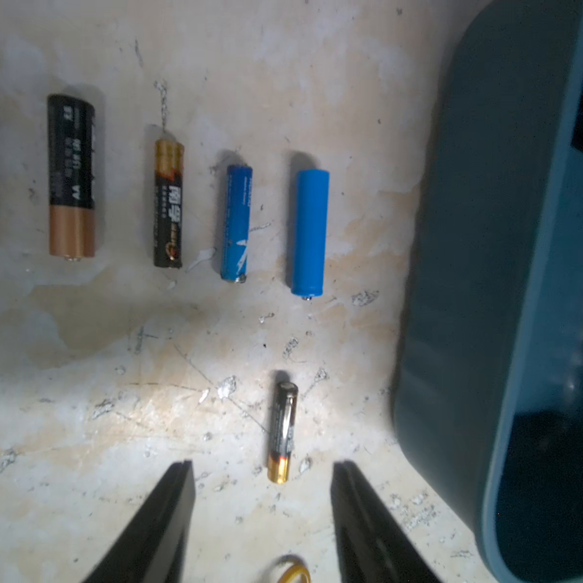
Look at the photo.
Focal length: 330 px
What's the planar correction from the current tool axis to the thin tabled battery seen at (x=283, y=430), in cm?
right by 0.5, then down by 3.0
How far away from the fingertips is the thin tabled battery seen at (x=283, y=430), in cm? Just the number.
5.3
